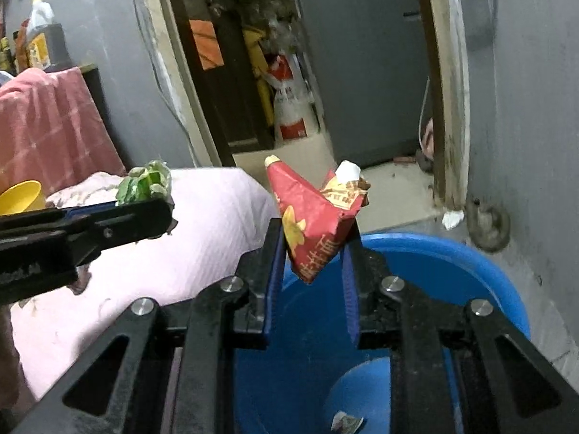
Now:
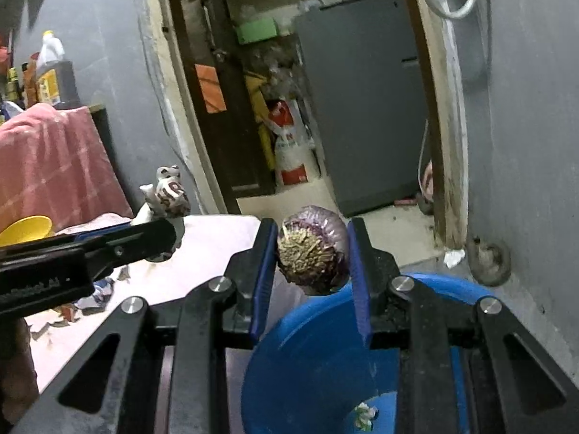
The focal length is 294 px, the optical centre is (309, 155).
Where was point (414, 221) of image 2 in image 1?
[413, 179]
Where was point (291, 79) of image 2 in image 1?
[291, 32]
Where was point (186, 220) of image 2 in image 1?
[171, 174]
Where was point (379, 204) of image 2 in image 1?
[378, 160]
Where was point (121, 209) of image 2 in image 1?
[113, 168]
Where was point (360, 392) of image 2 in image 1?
[350, 358]
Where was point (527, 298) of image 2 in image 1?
[525, 267]
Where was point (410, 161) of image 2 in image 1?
[411, 118]
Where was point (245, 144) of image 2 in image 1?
[243, 99]
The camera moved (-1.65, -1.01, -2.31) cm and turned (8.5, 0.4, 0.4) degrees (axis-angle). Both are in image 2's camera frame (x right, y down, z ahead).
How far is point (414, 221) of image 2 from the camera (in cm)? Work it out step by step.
Same point in image 1: (413, 179)
Lens distortion: too large to triangulate
Estimated depth ≈ 108.7 cm
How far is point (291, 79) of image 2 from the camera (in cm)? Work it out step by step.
Same point in image 1: (291, 32)
Lens distortion: too large to triangulate
Estimated depth ≈ 162.4 cm
